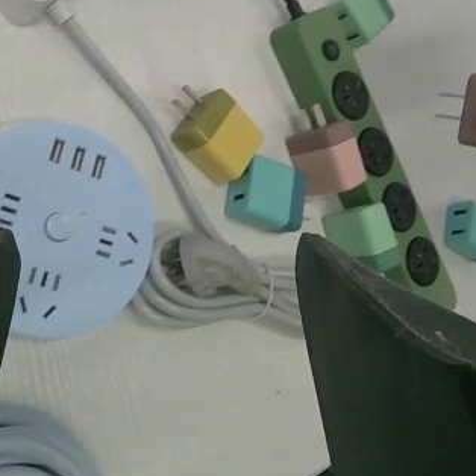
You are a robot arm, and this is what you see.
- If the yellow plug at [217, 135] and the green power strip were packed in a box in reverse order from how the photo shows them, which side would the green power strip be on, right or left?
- left
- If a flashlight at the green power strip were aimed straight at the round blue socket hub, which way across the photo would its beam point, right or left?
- left
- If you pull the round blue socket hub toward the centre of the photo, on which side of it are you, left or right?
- right
